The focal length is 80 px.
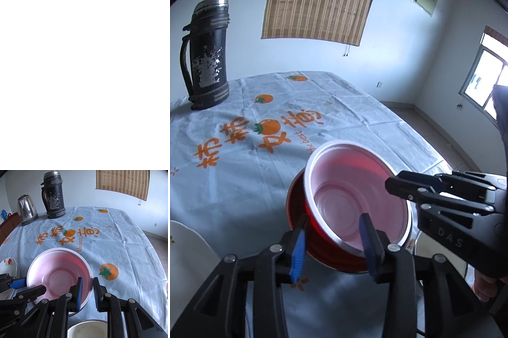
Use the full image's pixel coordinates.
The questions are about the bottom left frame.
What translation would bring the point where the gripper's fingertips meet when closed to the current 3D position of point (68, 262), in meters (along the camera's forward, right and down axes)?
(0.028, -0.035, -0.028)

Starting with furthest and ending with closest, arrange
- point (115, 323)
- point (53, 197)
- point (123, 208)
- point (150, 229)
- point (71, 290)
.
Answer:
point (150, 229) > point (123, 208) > point (53, 197) > point (71, 290) > point (115, 323)

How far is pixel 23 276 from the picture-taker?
195 millimetres

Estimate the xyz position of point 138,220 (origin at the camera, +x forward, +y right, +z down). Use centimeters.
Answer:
(149.7, 131.6, -86.2)

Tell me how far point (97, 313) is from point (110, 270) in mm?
117

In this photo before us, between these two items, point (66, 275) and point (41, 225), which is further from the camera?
point (41, 225)

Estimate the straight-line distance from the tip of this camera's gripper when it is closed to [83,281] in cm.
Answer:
1.4

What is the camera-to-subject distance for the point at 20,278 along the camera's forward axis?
0.340 feet

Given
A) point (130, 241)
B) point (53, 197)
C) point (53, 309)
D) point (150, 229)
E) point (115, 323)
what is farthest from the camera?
point (150, 229)

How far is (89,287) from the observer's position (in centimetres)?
11.6

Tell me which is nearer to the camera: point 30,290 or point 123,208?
point 30,290

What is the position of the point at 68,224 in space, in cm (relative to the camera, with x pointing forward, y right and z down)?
(37.7, -7.8, -14.8)

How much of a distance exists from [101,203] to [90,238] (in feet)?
5.045

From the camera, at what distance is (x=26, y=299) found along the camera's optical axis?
0.076 meters

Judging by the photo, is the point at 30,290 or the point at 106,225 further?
the point at 106,225

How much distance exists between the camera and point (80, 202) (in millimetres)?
1441

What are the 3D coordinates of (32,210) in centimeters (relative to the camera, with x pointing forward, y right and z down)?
(44.5, -39.2, -33.3)

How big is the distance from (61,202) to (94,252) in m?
0.391

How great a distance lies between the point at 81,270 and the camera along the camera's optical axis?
0.143 metres

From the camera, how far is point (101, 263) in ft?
0.724

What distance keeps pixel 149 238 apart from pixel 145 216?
0.657 meters

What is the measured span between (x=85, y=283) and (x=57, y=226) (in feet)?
1.127

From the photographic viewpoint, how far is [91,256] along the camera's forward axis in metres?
0.238

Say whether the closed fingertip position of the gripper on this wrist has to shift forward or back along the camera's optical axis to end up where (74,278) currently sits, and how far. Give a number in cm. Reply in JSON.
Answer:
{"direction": "forward", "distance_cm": 2.7}

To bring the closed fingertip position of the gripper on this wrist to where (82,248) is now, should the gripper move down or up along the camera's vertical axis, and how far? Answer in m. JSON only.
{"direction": "up", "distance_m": 0.061}

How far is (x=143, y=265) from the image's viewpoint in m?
0.212

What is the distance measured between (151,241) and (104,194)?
1664mm
